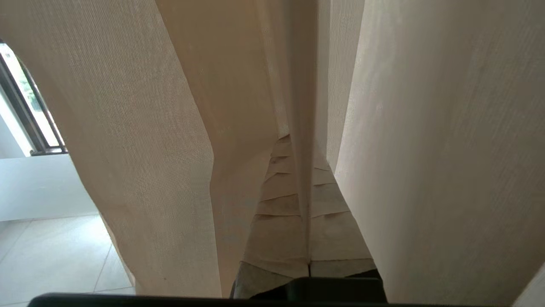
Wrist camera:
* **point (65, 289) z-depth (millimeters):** 1386
